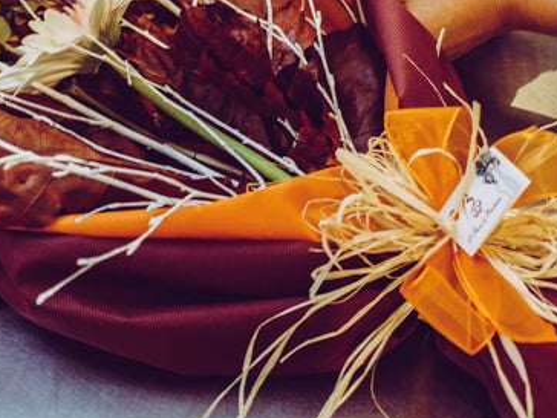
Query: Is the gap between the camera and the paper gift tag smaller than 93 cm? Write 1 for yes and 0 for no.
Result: 1
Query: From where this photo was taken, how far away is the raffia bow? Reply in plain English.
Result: Judging by eye, the raffia bow is 53.4 cm from the camera.
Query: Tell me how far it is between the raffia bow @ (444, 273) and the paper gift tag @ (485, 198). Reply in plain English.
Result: The direct distance between the raffia bow @ (444, 273) and the paper gift tag @ (485, 198) works out to 5.5 cm.
